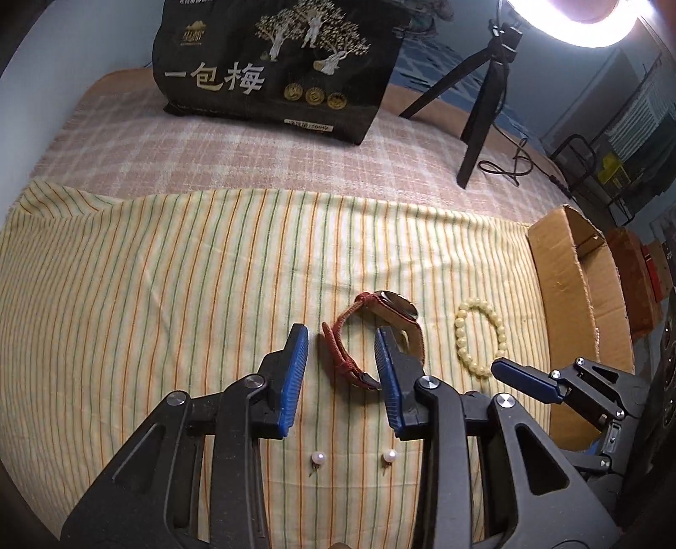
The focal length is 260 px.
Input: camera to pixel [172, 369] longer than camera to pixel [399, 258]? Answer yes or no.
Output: no
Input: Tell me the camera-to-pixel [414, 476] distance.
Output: about 12.3 cm
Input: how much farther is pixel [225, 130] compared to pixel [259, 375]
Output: about 12.2 cm
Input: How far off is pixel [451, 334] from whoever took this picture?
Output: about 17.3 cm
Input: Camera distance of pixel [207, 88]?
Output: about 17.9 cm
